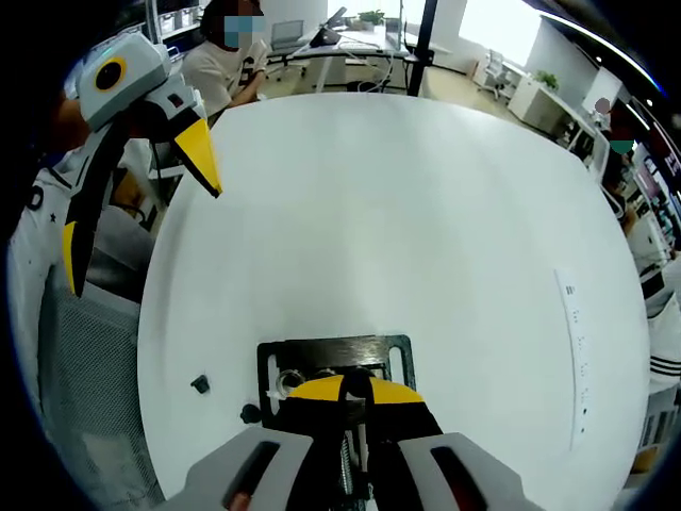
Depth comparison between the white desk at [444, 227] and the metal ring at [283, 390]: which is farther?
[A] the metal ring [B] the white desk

[B]

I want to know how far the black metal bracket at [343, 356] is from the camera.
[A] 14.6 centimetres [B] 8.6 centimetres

[A]

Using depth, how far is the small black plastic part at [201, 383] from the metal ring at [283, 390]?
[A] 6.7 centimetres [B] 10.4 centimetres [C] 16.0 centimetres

[B]

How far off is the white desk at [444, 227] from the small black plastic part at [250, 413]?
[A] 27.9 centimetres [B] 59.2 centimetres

[A]

